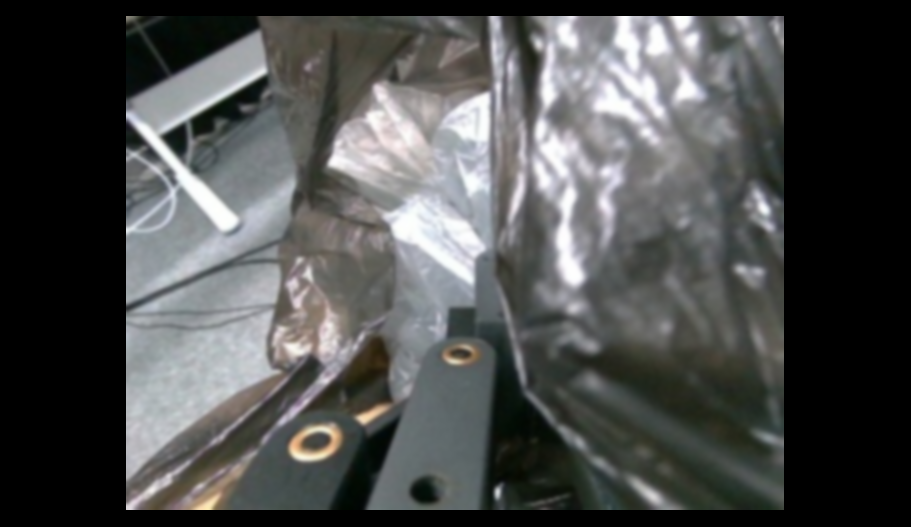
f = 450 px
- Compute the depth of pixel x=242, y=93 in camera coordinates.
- 221 centimetres
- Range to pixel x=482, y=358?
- 8 centimetres
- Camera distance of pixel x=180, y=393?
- 132 centimetres
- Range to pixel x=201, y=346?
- 142 centimetres
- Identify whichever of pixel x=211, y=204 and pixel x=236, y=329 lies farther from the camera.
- pixel x=211, y=204
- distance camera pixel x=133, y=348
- 147 centimetres
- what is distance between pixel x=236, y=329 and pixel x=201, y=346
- 11 centimetres
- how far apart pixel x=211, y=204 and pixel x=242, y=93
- 72 centimetres
